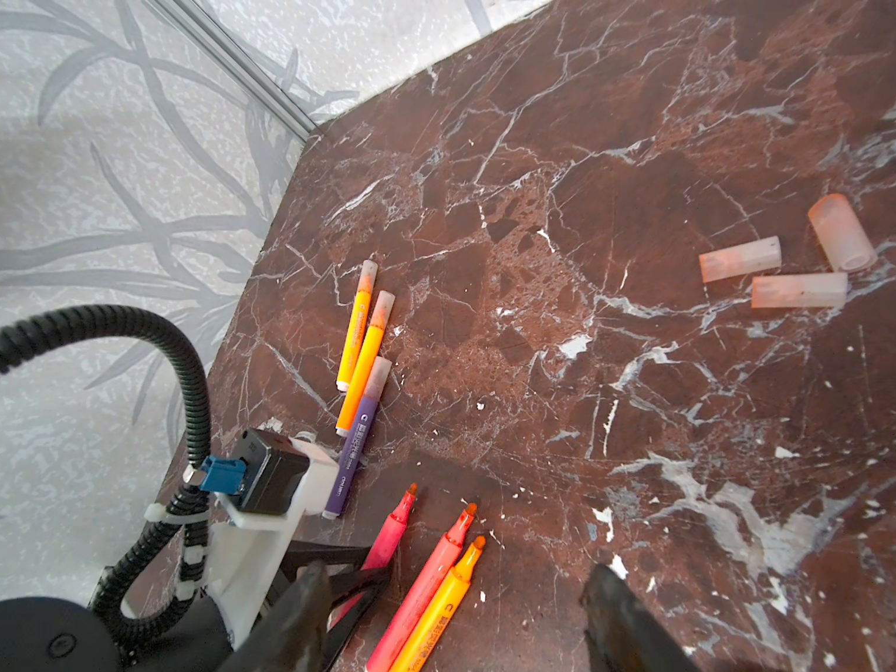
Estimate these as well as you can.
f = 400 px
<question>Discarding the one that sits higher in the picture, which of the orange pen at [379, 318] or the red pen at [449, 546] is kept?</question>
<answer>The red pen.</answer>
<question>Which way, left or right, should the view swing so the shot moves off the pale pinkish pen cap at [837, 226] and onto the orange pen at [379, 318]?</question>
<answer>Left.</answer>
<question>Between the pale pinkish pen cap at [837, 226] and the orange pen at [379, 318], which would min() with key set to pixel x return, the pale pinkish pen cap at [837, 226] or the orange pen at [379, 318]?</question>
<answer>The orange pen.</answer>
<question>Cropping away the upper part of the picture bit by bit, which of the orange pen at [379, 318] or the red pen at [449, 546] is the last to remain?</question>
<answer>The red pen.</answer>
